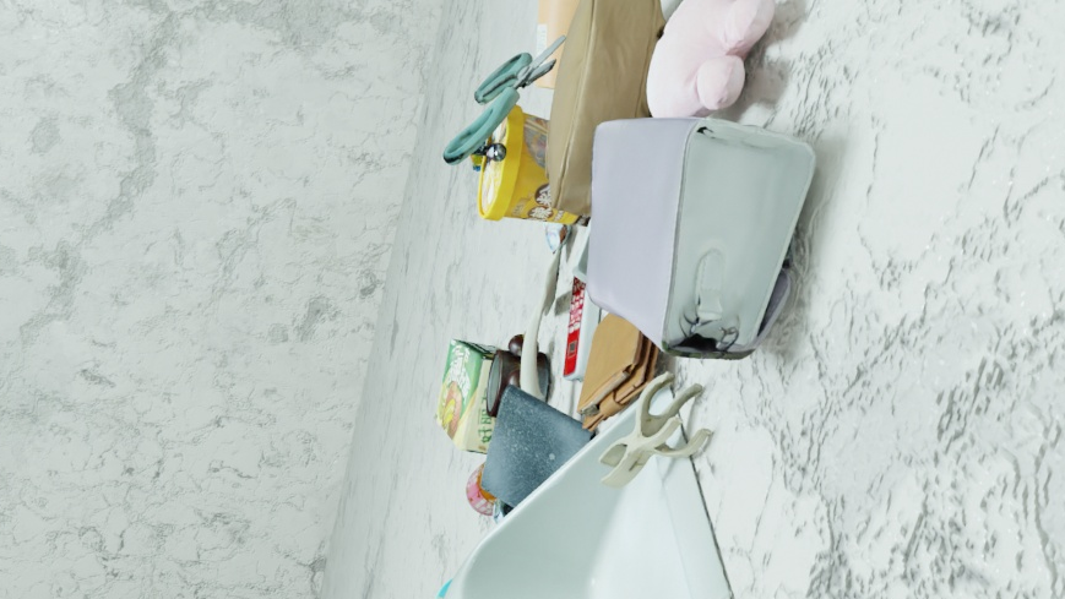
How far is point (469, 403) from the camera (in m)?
1.364
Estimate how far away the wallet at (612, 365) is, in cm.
91.9
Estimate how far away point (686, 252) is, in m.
0.702
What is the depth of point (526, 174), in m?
1.079
